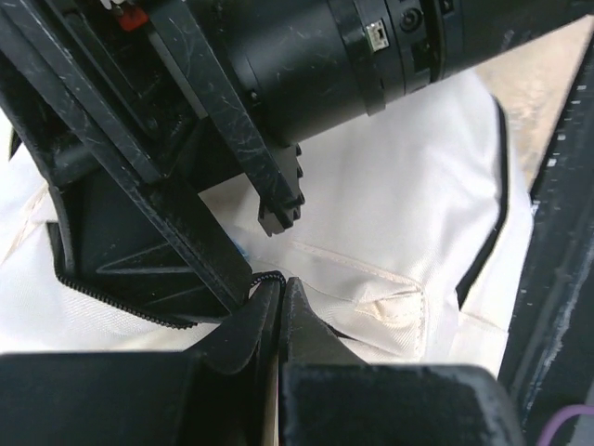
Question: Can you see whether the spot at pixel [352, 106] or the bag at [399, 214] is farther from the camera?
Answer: The bag at [399, 214]

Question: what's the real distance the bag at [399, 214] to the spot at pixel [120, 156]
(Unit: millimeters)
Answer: 184 millimeters

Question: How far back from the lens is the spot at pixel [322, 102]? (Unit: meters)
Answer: 0.114 meters

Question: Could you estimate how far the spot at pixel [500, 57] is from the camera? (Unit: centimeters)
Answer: 30.5 centimeters

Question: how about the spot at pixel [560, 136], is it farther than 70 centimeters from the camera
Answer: No

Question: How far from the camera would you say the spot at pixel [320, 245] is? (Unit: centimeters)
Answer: 23.5 centimeters

